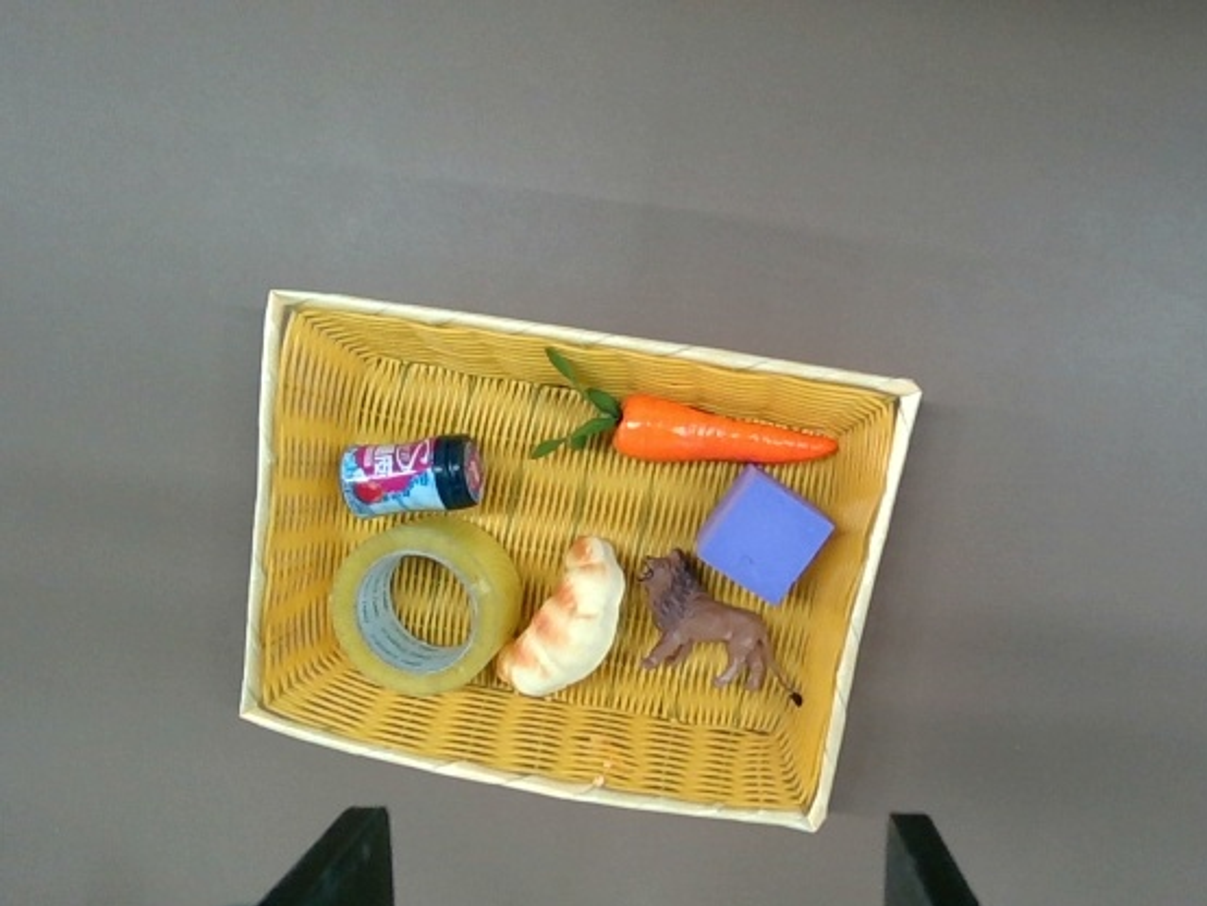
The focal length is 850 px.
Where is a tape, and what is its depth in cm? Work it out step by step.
Location: (384, 652)
Edge pixels: (360, 669), (490, 538)
Size in pixels = sqrt((490 - 360)^2 + (669 - 538)^2) = 185 px
Actual size: about 11.9 cm
Distance from the camera = focal length * actual size / size in pixels = 850 * 11.9 / 185 = 54.7 cm
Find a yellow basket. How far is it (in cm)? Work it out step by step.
Location: (356, 371)
Edge pixels: (256, 517), (866, 607)
Size in pixels = sqrt((866 - 256)^2 + (607 - 517)^2) = 617 px
Actual size: about 38.3 cm
Distance from the camera = focal length * actual size / size in pixels = 850 * 38.3 / 617 = 52.8 cm
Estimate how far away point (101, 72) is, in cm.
54.4
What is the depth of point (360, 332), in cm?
52.0
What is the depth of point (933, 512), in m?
0.57
